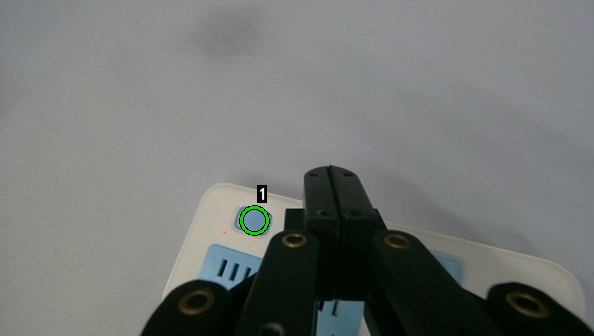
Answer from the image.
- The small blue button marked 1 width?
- My estimate is 11 mm.
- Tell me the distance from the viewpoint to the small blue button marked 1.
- Looks like 144 mm.
